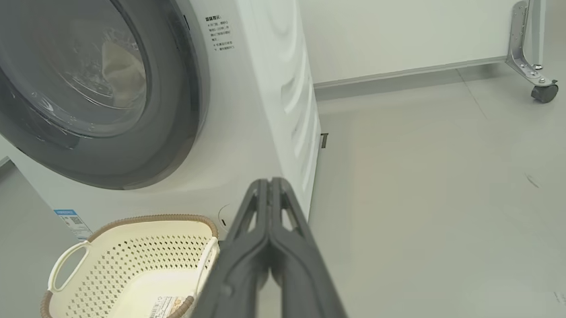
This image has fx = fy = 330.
Checking: how far is pixel (233, 81) from pixel (114, 54)?
1. 27.8 cm
2. 49.3 cm
=> 1.
I'd like the distance from the camera to pixel (432, 216).
1. 69.0 cm
2. 43.3 cm
3. 17.0 cm
4. 27.1 cm
=> 1.
Compute the norm of the vector from pixel (410, 189) to pixel (287, 171).
1. 33.8 cm
2. 67.9 cm
=> 1.
dist pixel (432, 216) to pixel (354, 152)?
1. 18.2 cm
2. 28.4 cm
3. 11.7 cm
=> 2.
Is pixel (114, 54) at less than 50 cm from the camera?
1. Yes
2. No
=> 2.
Pixel (472, 166) — depth?
1. 77.9 cm
2. 41.2 cm
3. 147.3 cm
4. 278.8 cm
=> 1.
